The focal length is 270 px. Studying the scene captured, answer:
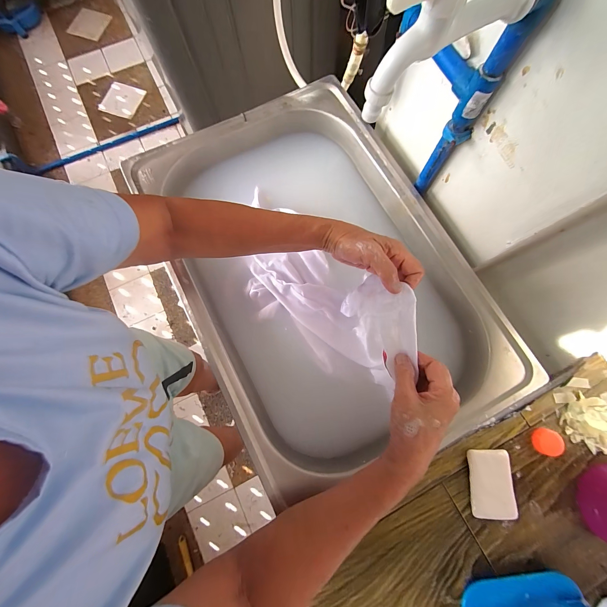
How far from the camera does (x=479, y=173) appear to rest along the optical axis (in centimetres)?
35.7

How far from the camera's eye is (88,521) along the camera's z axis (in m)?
0.173

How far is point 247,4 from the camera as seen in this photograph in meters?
0.689

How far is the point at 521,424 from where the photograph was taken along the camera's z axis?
0.357m

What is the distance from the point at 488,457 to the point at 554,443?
8.6cm

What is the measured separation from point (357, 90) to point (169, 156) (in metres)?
0.407

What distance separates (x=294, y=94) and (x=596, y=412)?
0.659 m

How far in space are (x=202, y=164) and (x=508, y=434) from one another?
0.625 metres

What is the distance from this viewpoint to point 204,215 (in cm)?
32.4

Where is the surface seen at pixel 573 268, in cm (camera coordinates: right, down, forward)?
(37.0, -4.8, 37.1)

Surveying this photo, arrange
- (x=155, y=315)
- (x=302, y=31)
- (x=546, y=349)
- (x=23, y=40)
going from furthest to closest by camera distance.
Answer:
(x=23, y=40) > (x=155, y=315) > (x=302, y=31) > (x=546, y=349)

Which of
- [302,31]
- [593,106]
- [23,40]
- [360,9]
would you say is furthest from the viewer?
[23,40]

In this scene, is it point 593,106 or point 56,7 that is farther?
point 56,7

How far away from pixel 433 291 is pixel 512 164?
0.647 ft

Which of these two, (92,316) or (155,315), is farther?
(155,315)

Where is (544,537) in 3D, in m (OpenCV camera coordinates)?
(0.293, 0.284, 0.329)

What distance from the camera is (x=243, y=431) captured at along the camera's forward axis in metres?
0.356

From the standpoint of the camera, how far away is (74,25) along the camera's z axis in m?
1.559

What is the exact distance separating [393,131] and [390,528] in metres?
0.599

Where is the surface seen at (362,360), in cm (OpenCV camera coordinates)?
(9.2, 8.8, 42.2)

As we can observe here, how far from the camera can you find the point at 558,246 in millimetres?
371

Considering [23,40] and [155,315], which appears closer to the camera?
[155,315]

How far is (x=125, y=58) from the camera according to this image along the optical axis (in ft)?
4.818
